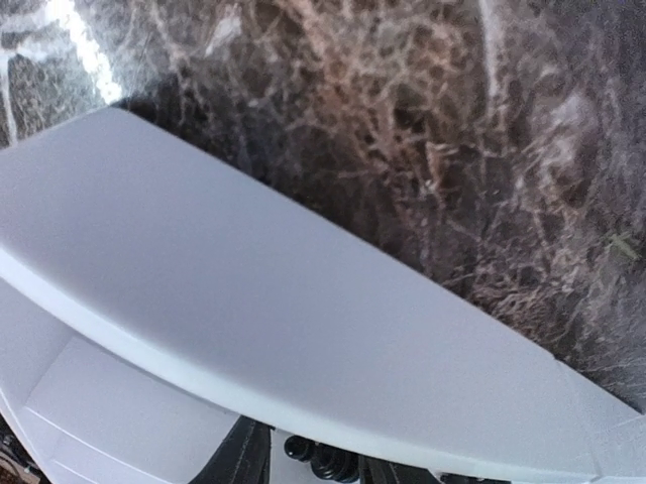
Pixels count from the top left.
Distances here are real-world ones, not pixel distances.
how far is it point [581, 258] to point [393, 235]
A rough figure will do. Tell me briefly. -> 49 millimetres or so.
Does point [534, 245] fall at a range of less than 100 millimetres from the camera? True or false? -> true
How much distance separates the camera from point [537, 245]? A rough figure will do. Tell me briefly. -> Point [537, 245] sits about 66 millimetres away.
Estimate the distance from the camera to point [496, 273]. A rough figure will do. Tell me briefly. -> Close to 71 millimetres.
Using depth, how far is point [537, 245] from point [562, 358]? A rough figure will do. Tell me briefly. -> Close to 50 millimetres.
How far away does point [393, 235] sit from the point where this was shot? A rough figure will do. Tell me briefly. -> Roughly 68 millimetres.
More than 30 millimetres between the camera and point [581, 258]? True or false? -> true
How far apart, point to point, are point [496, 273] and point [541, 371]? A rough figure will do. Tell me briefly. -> Around 33 millimetres.
